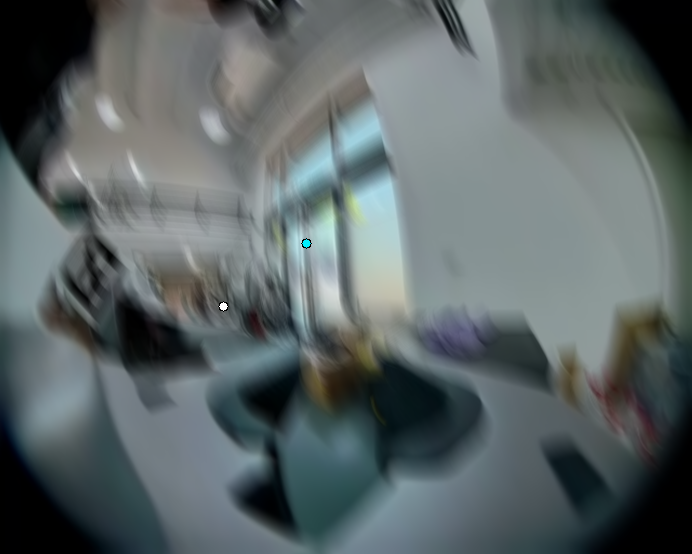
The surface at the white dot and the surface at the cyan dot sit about 3.37 meters from each other.
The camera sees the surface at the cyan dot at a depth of 2.83 meters.
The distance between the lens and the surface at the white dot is 3.95 meters.
